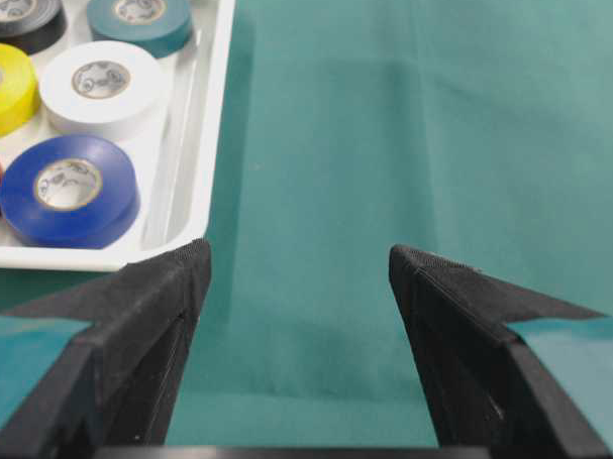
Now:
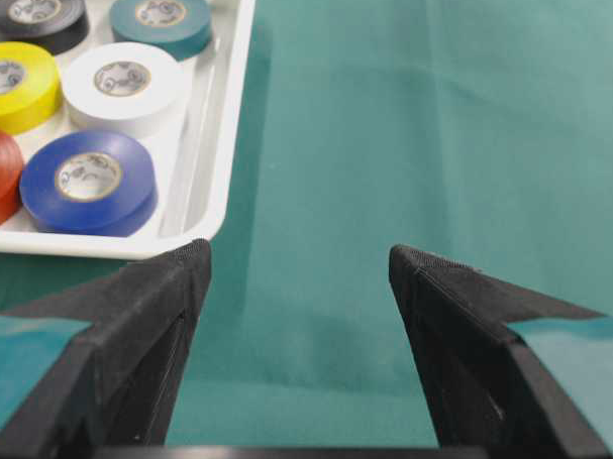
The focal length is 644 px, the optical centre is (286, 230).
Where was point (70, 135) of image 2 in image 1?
[48, 140]
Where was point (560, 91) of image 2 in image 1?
[547, 83]
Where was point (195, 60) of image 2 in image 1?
[175, 57]
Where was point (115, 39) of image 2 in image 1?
[93, 38]
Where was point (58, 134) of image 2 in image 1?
[36, 140]
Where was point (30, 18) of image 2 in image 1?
[5, 16]
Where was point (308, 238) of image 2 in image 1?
[294, 242]
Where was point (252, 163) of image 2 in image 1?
[236, 165]
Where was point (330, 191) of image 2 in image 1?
[315, 192]
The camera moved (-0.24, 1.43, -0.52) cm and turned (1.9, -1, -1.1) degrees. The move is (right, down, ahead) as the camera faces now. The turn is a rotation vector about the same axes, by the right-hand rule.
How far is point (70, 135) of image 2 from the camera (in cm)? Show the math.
Match in image 1: (48, 140)
Lens distortion: small
Corrected for the turn = (48, 140) rotated by (-1.9, 1, 1.1) degrees = (63, 158)
Shift in y = 158 - 135 = 23 px
Pixels from centre = 158 - 230 = -72 px
Depth = (focal length · move down - pixels from centre · move ahead) / shift = (644 · 1.43 - (-72) · (-0.52)) / 23 = (920.92 - 37.44) / 23 = 883.48 / 23 = 38.4 cm
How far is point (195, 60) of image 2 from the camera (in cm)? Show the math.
Match in image 1: (175, 57)
Lens distortion: small
Corrected for the turn = (175, 57) rotated by (-1.9, 1, 1.1) degrees = (191, 78)
Shift in y = 78 - 60 = 18 px
Pixels from centre = 78 - 230 = -152 px
Depth = (focal length · move down - pixels from centre · move ahead) / shift = (644 · 1.43 - (-152) · (-0.52)) / 18 = (920.92 - 79.04) / 18 = 841.88 / 18 = 46.8 cm
